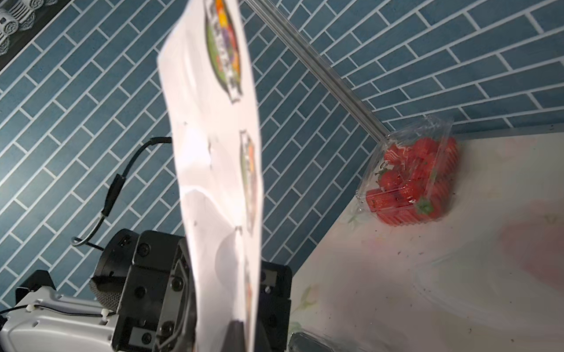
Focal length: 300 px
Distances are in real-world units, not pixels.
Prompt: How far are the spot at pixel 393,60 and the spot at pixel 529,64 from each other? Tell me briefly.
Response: Just about 21.6 cm.

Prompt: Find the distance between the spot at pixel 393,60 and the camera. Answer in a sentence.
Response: It's 64.6 cm away.

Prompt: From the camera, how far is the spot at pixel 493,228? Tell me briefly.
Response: Depth: 47.0 cm.

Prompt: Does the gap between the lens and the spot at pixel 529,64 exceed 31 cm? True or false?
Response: True

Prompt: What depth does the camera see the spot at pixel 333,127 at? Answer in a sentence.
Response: That's 84.1 cm.

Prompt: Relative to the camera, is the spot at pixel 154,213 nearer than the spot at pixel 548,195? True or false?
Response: False

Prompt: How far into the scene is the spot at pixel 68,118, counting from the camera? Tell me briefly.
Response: Close to 61.4 cm.

